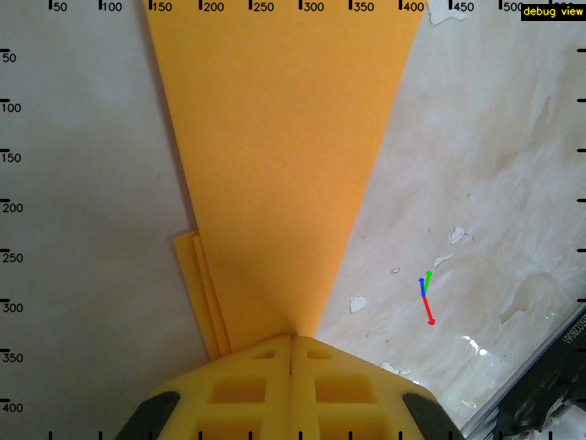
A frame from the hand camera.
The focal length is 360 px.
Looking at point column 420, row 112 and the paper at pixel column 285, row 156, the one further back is point column 420, row 112.
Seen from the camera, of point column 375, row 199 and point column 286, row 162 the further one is point column 375, row 199.
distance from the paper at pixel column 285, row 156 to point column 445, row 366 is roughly 5.4in
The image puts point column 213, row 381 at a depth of 2.8in.
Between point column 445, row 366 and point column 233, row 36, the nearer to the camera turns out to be point column 233, row 36.
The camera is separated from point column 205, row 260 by 2.8in.
